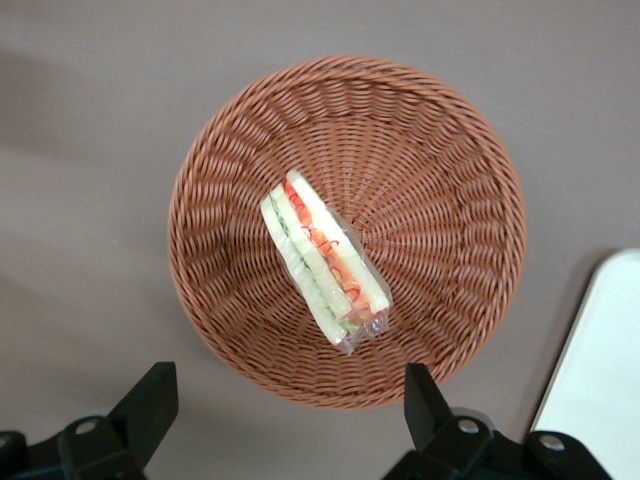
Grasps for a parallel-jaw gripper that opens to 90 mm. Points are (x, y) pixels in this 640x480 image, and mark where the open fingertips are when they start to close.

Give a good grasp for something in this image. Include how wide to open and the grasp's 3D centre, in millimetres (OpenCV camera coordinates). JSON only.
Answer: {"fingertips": [[291, 308], [384, 251]], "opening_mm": 79, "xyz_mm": [10, 25, 278]}

